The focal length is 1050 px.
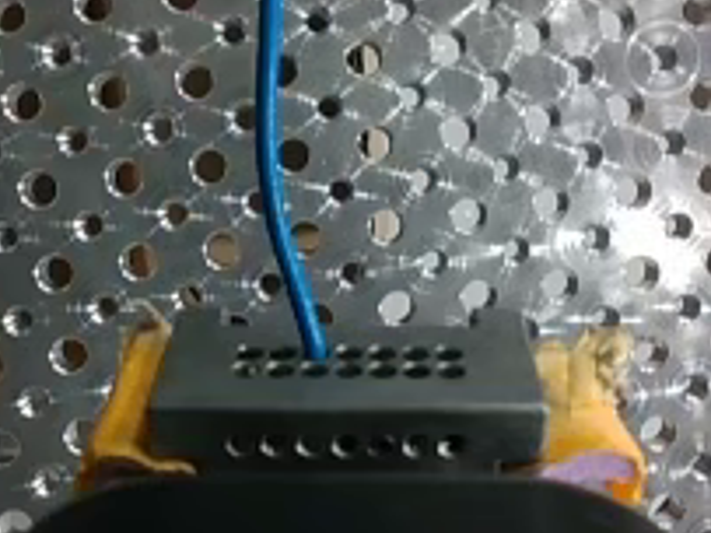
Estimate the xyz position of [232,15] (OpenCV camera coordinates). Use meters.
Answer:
(-0.030, -0.061, 0.263)

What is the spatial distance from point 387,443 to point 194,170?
0.17 metres

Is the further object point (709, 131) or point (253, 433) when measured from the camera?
point (709, 131)

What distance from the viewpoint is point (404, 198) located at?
0.27 meters

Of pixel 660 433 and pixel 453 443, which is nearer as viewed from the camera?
pixel 453 443

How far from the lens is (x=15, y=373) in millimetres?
269

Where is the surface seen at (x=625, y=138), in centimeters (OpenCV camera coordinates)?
(6.9, -3.2, 27.1)

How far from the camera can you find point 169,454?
110 millimetres

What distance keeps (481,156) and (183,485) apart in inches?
7.65

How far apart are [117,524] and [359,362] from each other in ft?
0.13

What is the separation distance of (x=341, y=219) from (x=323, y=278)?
1.6cm

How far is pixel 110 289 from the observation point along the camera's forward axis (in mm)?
268

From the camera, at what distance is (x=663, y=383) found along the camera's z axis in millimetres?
276

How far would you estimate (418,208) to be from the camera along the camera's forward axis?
0.886 feet

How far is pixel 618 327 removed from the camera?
27.5 cm

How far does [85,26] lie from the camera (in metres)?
0.26

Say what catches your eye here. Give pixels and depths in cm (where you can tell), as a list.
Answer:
- black connector [341,387]: 11.1 cm
- blue cable [271,120]

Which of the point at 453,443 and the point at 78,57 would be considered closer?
the point at 453,443
